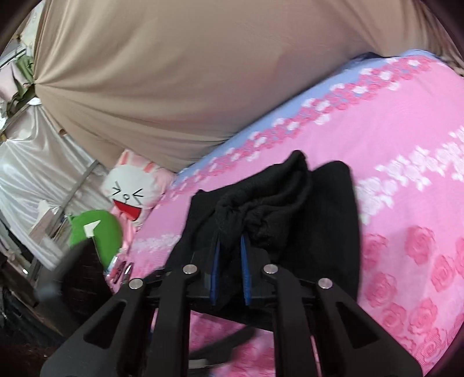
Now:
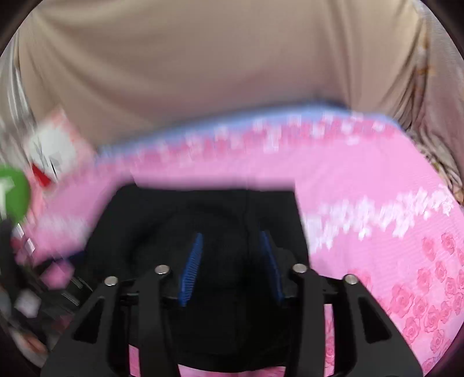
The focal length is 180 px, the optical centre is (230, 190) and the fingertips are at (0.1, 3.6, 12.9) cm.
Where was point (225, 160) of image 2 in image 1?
[285, 142]
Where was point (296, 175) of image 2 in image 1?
[351, 137]
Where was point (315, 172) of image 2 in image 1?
[368, 128]
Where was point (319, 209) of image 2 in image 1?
[376, 167]
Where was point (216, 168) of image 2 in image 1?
[279, 152]
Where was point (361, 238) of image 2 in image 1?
[420, 189]
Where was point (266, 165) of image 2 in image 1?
[322, 136]
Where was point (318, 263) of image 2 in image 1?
[381, 224]
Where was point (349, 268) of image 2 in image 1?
[410, 224]
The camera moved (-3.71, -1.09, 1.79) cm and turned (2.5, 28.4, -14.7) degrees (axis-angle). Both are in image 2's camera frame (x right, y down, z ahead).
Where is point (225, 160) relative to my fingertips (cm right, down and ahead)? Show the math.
Match in image 1: (285, 142)
Lens distortion: too large to triangulate
Depth by eye ≈ 36.2 cm
Right of the camera = (x - centre x) × depth / focal length = (225 - 230) × 36.2 / 180 = -1.0 cm
Down from the camera = (y - centre y) × depth / focal length = (160 - 190) × 36.2 / 180 = -6.0 cm
From the fingertips = (right, down, depth) - fingertips = (-1.0, -6.0, 36.2) - (0.1, 3.6, 12.9) = (-1.1, -9.6, 23.3) cm
Is that point where the fingertips would close? no
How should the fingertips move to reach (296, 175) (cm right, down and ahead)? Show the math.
Match in image 1: (351, 137)
Lens distortion: too large to triangulate
Depth by eye ≈ 27.8 cm
Right of the camera ≈ 10.8 cm
Down from the camera ≈ -2.4 cm
From the fingertips = (right, down, depth) - fingertips = (10.8, -2.4, 27.8) - (0.1, 3.6, 12.9) = (10.7, -6.0, 14.9) cm
Is that point where the fingertips would close? no
